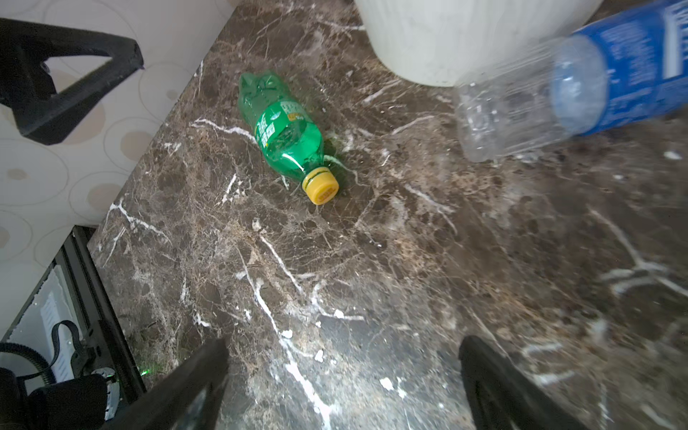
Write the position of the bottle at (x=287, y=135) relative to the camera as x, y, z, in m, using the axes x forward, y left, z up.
(0.227, 0.053, 0.069)

